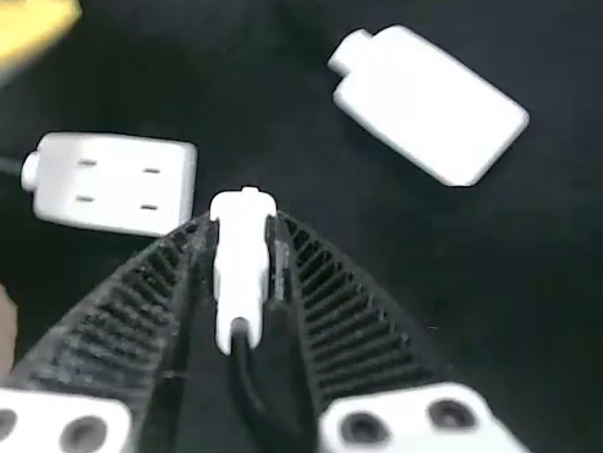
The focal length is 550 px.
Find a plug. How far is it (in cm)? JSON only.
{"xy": [244, 278], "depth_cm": 11.9}
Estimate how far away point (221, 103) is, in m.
0.192
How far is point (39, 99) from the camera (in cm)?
19.8
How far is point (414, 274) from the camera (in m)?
0.188
